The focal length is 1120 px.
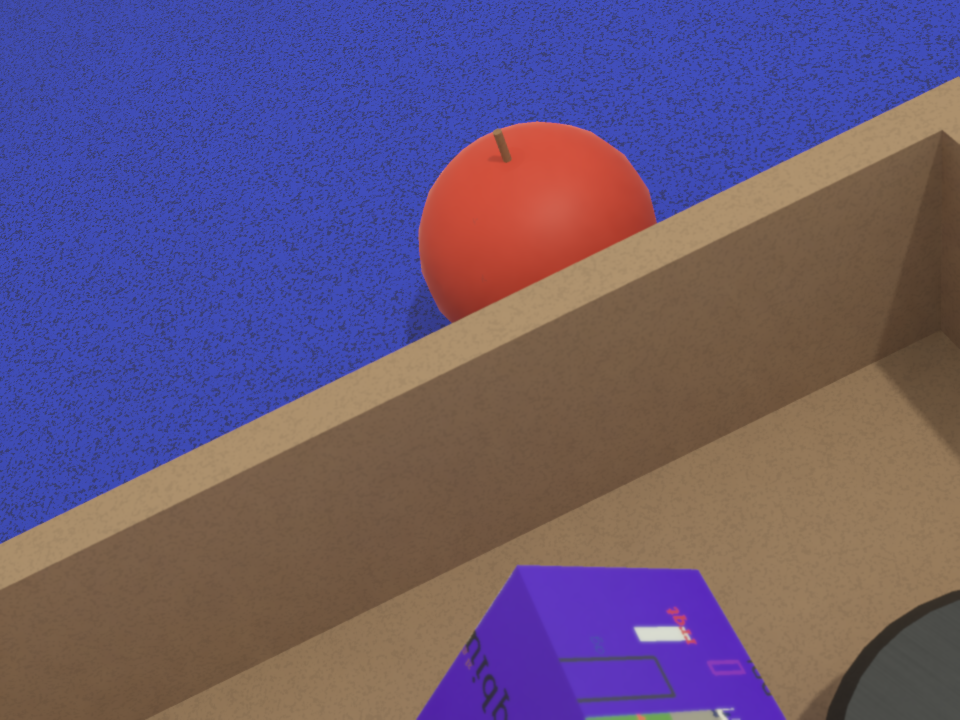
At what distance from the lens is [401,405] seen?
258mm

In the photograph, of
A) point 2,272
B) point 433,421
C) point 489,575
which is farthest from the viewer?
point 2,272

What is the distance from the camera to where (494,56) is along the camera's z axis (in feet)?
1.514

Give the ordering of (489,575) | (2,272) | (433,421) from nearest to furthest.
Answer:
(433,421) → (489,575) → (2,272)

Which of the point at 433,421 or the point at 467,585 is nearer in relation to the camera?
the point at 433,421

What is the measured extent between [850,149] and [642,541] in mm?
112

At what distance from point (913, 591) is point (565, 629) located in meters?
0.121

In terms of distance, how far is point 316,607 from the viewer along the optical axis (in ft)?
0.982

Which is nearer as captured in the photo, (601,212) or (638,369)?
(638,369)

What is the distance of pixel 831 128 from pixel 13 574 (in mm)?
284

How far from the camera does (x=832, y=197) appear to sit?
0.853 ft

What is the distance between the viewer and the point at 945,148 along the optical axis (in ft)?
0.852

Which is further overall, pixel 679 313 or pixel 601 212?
pixel 601 212

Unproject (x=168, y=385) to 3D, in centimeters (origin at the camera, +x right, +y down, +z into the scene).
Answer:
(-11.0, 0.9, 39.5)

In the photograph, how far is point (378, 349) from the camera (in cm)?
37.5

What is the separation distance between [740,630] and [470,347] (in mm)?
96

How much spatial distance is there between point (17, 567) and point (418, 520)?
96mm

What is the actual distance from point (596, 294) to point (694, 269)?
0.079 ft

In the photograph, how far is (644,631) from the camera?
0.633 feet

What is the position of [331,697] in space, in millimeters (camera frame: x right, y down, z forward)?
(-39, 89, 295)

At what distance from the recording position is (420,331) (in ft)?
1.228

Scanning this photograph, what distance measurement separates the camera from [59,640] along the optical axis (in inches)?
10.77

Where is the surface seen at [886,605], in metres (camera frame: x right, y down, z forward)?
(0.096, 0.058, 0.266)
